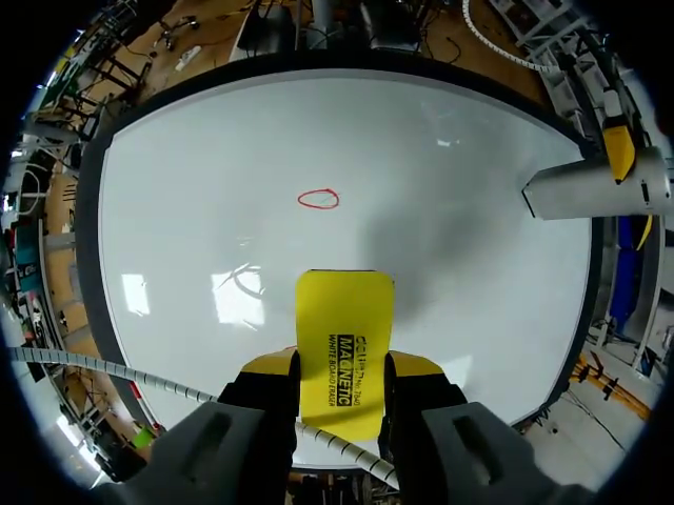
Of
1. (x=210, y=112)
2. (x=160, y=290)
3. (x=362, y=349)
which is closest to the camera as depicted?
(x=362, y=349)

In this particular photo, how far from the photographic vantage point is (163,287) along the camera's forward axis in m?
0.208

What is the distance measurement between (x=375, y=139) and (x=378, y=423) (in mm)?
231

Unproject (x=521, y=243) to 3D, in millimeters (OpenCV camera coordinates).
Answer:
(228, -18, 214)

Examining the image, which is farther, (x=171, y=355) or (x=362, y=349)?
(x=171, y=355)

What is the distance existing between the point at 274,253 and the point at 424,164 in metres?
0.174

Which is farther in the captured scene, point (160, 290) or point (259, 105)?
point (160, 290)

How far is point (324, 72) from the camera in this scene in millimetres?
183

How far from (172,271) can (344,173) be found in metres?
0.226

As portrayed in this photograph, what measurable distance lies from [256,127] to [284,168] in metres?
0.061

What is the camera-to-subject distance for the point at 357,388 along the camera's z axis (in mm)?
97

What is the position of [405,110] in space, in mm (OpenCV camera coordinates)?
(68, -156, 192)

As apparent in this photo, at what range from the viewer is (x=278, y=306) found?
0.215 metres

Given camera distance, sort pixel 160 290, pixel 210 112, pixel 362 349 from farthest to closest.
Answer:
pixel 160 290 → pixel 210 112 → pixel 362 349

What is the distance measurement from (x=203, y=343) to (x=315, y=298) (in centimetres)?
21.1

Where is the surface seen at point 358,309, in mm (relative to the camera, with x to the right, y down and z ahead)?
(8, 26, 107)

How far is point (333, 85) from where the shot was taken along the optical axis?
0.186m

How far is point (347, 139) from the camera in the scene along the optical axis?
0.642 ft

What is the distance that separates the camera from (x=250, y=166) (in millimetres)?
196

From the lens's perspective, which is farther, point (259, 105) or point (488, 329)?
point (488, 329)

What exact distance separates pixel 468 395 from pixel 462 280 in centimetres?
18.6

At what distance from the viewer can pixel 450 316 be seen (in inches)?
8.74

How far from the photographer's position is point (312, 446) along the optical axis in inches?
9.69
